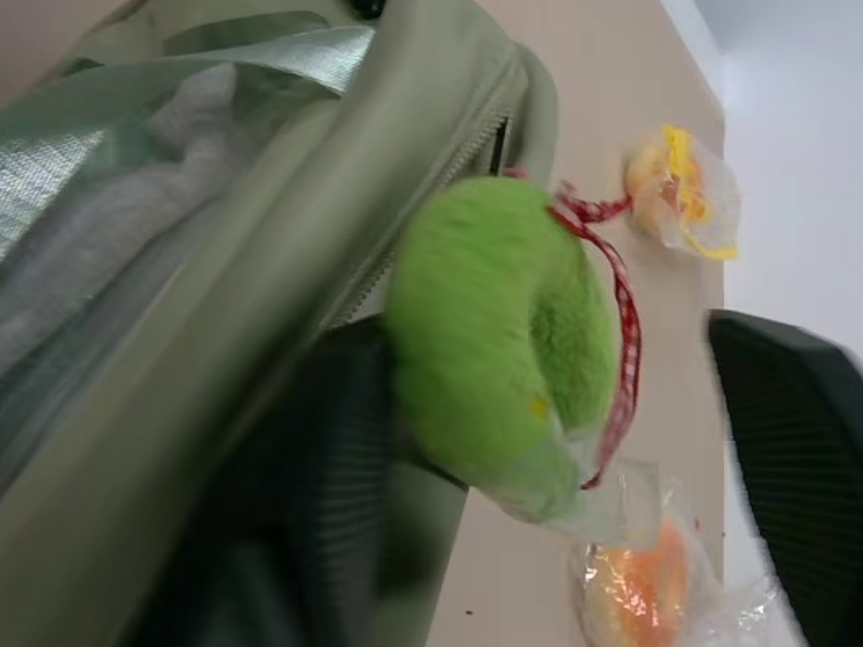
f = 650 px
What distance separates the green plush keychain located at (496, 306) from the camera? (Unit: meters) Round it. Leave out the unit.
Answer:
0.09
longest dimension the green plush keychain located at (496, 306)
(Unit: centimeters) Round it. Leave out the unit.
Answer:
5
